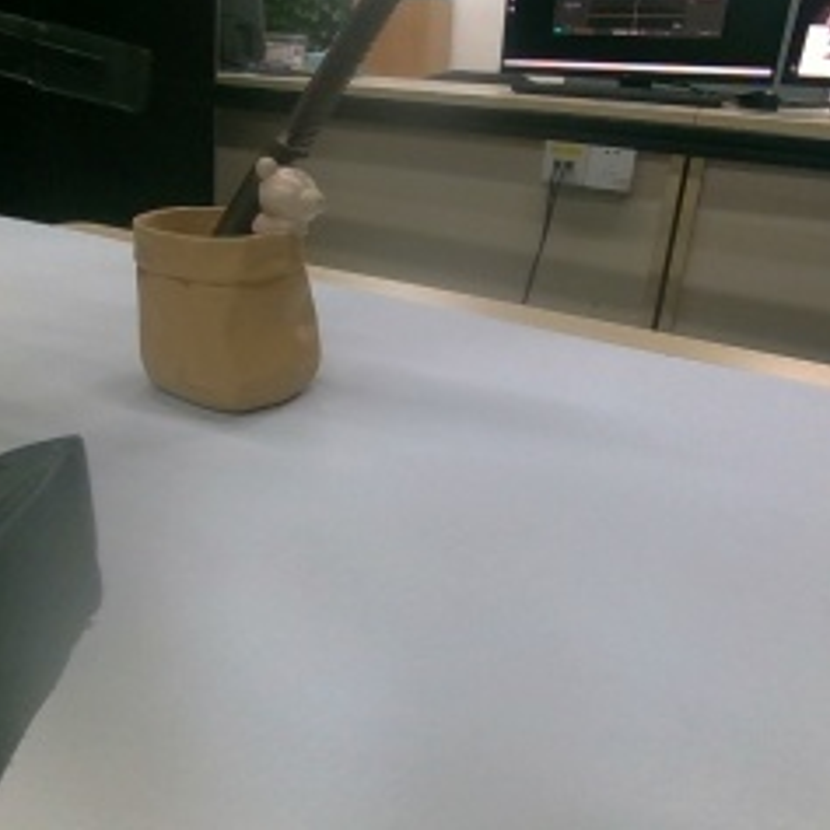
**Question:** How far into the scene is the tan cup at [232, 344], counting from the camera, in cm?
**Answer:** 32.5 centimetres from the camera.

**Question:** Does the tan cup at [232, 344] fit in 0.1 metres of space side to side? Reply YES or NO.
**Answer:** YES

